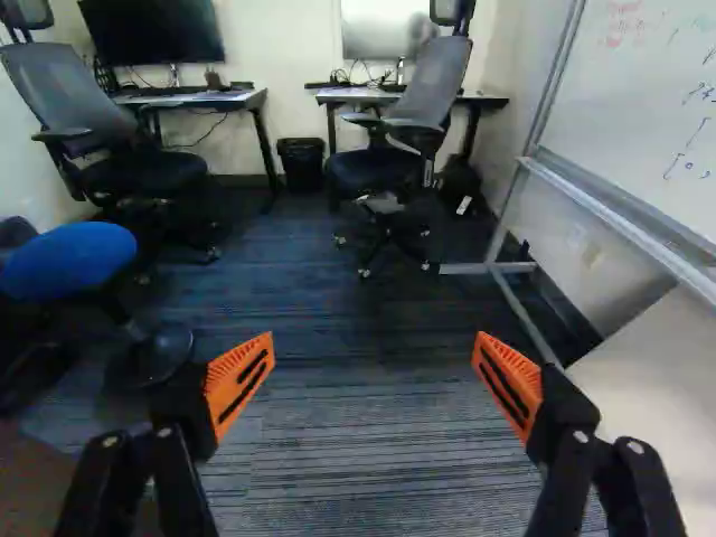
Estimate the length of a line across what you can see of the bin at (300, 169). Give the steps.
True size ≈ 42.4 cm
Edge pixels: (300, 138), (300, 192)
Apparent size = 192 - 138 = 54 px
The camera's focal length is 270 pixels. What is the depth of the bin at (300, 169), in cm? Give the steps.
Depth = focal length * true size / apparent size = 270 * 42.4 / 54 = 212.0 cm
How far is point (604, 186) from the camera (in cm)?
73.6
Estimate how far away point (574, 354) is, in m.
1.131
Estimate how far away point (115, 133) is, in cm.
128.6
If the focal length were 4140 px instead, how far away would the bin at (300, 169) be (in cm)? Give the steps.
Depth = focal length * true size / apparent size = 4140 * 42.4 / 54 = 3250.7 cm
